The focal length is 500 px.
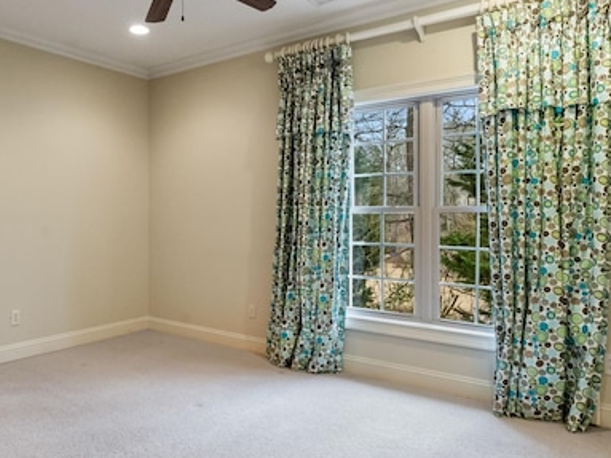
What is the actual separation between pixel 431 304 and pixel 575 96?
1.57 m

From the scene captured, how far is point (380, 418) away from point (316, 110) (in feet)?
7.23

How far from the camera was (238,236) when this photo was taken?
4.47m

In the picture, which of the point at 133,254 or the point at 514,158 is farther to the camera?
the point at 133,254

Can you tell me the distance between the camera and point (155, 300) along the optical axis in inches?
198

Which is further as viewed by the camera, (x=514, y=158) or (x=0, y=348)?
(x=0, y=348)

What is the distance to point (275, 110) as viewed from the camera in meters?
4.21

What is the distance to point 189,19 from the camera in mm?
3686

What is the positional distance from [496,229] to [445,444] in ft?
4.21

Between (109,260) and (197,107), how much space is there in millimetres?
1717

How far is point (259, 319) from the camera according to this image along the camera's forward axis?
172 inches

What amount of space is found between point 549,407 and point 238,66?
3436 millimetres

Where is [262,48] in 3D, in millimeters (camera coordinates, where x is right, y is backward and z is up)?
(-384, -4249, 1560)

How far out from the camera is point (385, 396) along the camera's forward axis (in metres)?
3.43

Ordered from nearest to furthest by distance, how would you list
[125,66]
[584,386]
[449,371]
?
[584,386] < [449,371] < [125,66]

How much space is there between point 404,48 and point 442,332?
199 centimetres

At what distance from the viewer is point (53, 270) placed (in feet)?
13.6

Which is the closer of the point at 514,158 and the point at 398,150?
the point at 514,158

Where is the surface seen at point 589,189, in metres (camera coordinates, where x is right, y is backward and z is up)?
(1.55, -3.01, 0.23)

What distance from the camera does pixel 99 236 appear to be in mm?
4554

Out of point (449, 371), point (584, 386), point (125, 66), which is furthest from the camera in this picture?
point (125, 66)

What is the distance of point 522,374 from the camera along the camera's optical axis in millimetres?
3138

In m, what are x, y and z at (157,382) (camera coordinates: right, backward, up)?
(-1.07, -3.49, -1.10)
